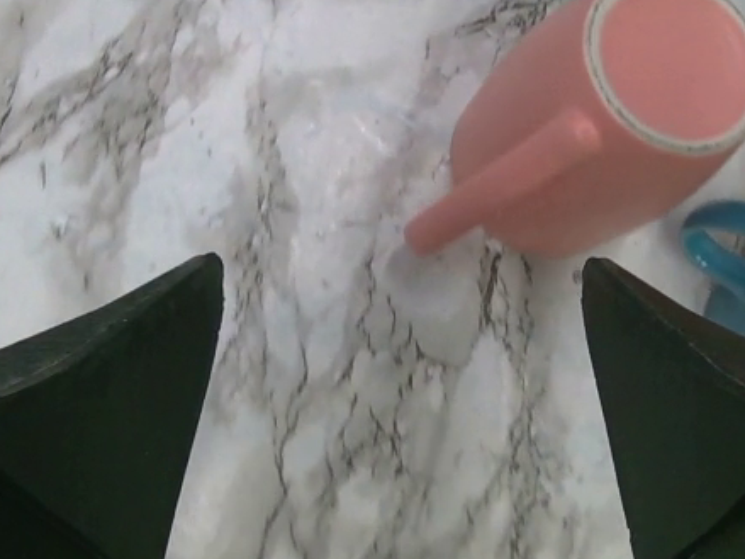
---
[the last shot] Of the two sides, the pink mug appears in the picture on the right.
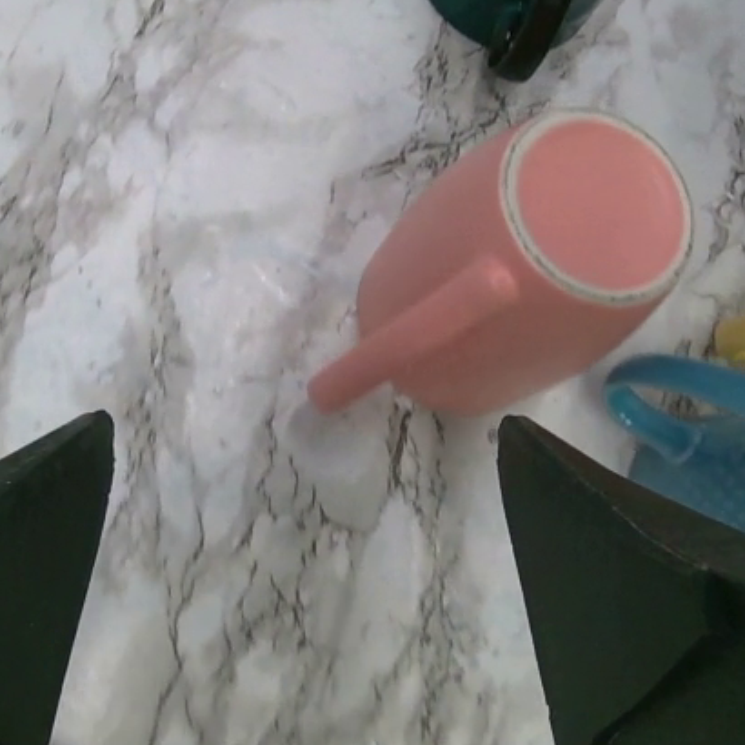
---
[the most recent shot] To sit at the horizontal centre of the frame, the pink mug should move left.
